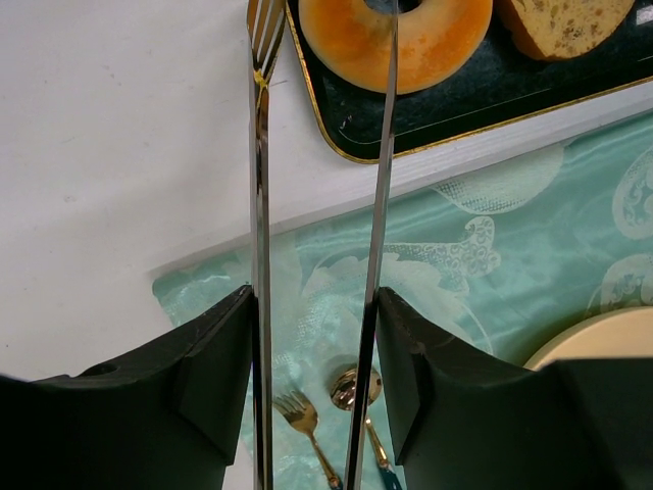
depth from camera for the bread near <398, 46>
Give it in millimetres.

196 millimeters

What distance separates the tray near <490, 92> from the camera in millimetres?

243 millimeters

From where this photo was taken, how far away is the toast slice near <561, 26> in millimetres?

210 millimeters

